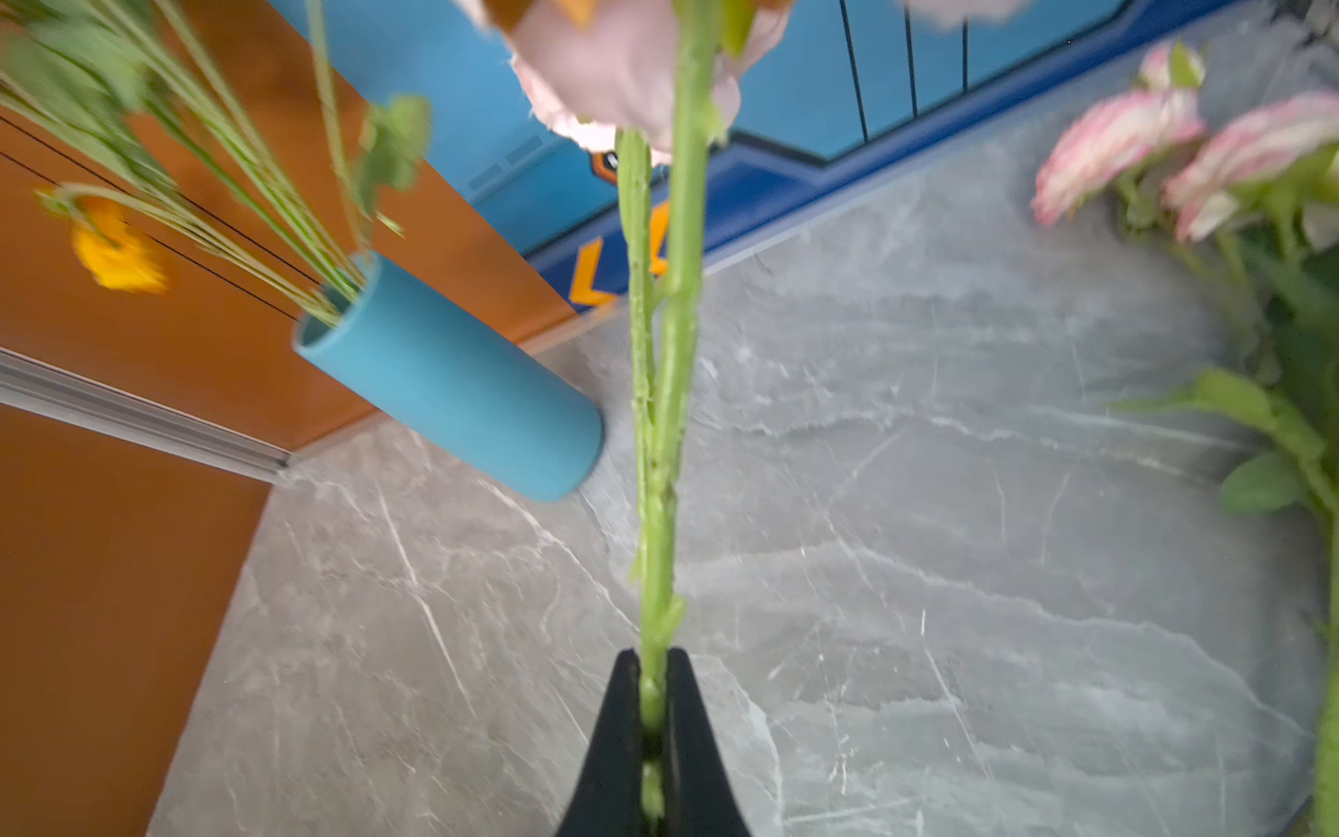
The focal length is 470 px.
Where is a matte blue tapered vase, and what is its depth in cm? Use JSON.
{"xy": [406, 350], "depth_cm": 27.7}
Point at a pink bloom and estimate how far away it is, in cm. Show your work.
Pixel: (1137, 123)
Endpoints: (1088, 110), (1125, 171)
Span in the image = √((1125 - 1088)² + (171 - 110)²) = 71 px
True span ≈ 3.8 cm
Depth = focal length × true span / span in the image = 470 × 3.8 / 71 = 25.2 cm
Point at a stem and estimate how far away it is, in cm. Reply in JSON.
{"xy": [676, 370], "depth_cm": 7.7}
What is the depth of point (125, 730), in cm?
57.9
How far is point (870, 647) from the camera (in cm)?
25.8
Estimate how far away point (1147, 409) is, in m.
0.240
